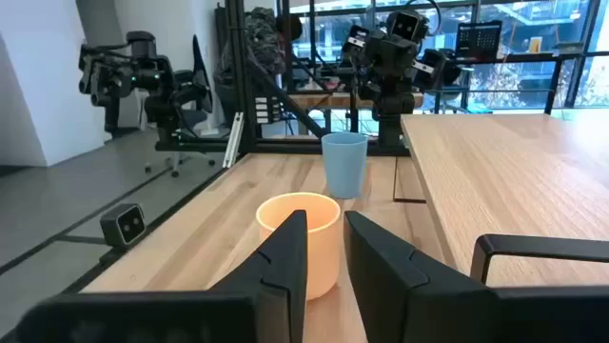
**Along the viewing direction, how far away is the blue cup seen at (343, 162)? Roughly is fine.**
Around 51cm

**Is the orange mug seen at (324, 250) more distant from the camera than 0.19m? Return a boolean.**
True

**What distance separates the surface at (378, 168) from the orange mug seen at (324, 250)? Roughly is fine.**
Around 41cm

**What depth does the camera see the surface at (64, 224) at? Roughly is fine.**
Around 220cm

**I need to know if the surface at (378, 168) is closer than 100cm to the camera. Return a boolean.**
True

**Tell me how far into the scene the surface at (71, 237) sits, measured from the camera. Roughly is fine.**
Around 202cm

